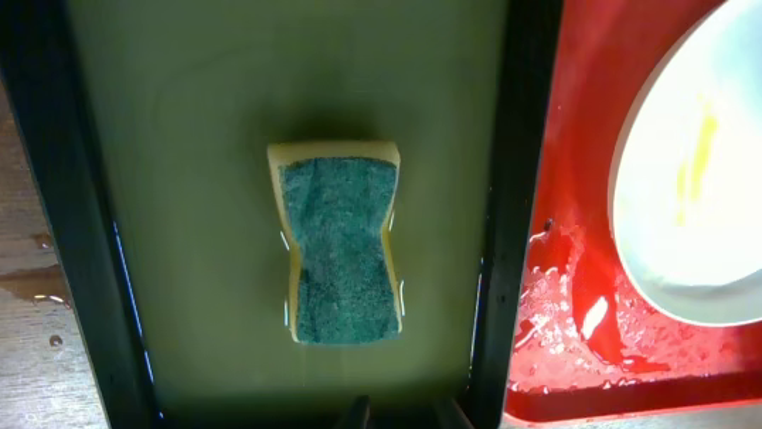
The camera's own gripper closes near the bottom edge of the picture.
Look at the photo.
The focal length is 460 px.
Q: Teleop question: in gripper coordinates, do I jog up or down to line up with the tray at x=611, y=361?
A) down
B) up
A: A
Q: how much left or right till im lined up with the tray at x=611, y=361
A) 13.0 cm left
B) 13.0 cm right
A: B
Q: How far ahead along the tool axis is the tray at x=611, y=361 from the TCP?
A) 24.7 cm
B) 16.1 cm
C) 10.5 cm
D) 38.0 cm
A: B
